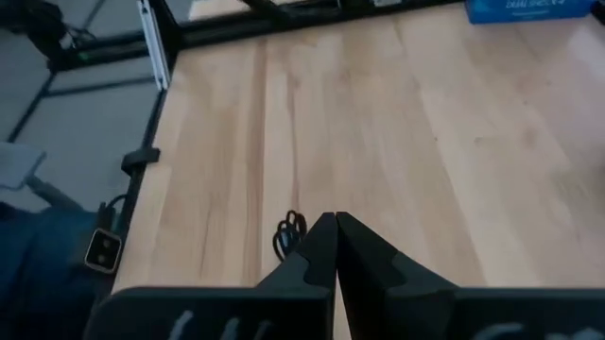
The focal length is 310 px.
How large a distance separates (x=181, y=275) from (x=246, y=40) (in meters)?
0.441

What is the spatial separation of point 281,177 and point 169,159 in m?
0.179

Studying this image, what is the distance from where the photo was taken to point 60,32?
57.7cm

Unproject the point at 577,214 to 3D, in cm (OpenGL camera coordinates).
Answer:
(29.3, -4.6, -32.5)

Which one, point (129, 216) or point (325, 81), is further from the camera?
point (325, 81)

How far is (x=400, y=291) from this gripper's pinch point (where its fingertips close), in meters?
0.054

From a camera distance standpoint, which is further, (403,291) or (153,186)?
(153,186)

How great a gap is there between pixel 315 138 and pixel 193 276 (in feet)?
0.772

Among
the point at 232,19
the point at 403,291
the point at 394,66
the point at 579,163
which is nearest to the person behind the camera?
the point at 403,291

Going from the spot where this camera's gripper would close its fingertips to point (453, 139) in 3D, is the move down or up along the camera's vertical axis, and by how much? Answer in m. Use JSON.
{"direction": "up", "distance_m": 0.061}

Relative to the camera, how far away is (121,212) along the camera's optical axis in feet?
1.371

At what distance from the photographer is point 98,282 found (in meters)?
0.358

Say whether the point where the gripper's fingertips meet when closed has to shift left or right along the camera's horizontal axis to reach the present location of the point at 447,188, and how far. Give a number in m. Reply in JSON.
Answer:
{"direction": "right", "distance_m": 0.161}

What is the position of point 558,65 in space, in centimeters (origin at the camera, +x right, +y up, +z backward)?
(36.3, 15.1, -43.3)

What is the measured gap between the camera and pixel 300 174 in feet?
1.331

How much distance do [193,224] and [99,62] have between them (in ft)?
1.496

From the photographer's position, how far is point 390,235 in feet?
1.130

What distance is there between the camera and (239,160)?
434 mm

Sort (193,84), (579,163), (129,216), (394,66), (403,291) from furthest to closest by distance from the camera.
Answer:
1. (193,84)
2. (394,66)
3. (129,216)
4. (579,163)
5. (403,291)

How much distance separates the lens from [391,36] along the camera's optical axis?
524 mm

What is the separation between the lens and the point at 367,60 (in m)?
0.501

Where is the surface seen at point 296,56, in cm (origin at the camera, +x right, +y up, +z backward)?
(-1.2, 20.3, -53.8)

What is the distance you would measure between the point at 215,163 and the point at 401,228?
0.265m

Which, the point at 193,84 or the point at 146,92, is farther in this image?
the point at 146,92

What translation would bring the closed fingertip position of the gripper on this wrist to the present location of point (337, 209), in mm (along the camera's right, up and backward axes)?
(31, -27, -262)

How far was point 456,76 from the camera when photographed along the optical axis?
45.4 centimetres

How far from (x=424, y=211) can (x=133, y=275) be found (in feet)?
1.165
